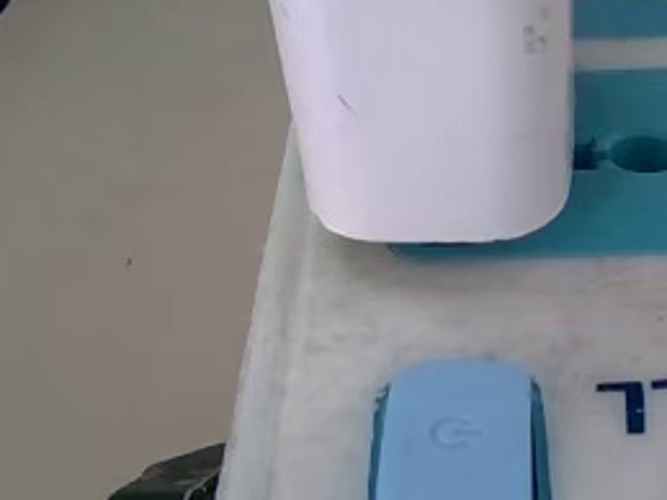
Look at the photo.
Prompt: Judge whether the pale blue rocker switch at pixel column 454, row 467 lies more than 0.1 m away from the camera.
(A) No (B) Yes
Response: A

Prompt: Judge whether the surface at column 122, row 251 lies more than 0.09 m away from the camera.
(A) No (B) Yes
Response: B

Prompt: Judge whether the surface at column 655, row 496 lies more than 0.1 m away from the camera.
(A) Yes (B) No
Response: B

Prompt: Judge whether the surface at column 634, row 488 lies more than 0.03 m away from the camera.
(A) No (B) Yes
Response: B

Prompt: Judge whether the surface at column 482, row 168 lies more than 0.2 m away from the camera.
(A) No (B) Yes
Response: A

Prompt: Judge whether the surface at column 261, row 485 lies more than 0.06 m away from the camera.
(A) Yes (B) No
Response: A

